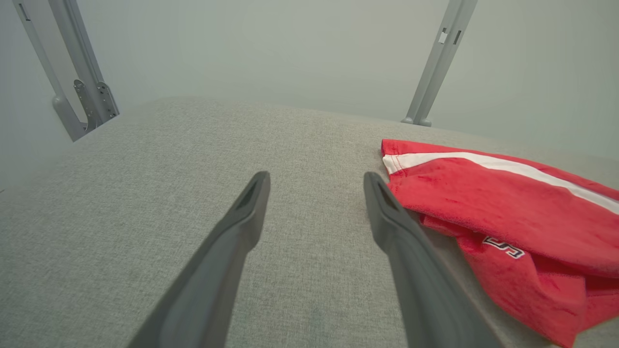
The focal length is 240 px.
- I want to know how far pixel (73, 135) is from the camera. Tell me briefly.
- Pixel (73, 135) has a depth from the camera of 22.9 inches.
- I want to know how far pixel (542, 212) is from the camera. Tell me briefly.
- Pixel (542, 212) has a depth from the camera of 7.3 inches.
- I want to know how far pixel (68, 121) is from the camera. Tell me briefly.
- Pixel (68, 121) has a depth from the camera of 22.1 inches.
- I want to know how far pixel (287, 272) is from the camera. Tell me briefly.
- Pixel (287, 272) has a depth from the camera of 6.8 inches.
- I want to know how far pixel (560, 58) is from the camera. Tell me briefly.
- Pixel (560, 58) has a depth from the camera of 22.9 inches.
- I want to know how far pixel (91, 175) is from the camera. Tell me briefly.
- Pixel (91, 175) has a depth from the camera of 8.8 inches.
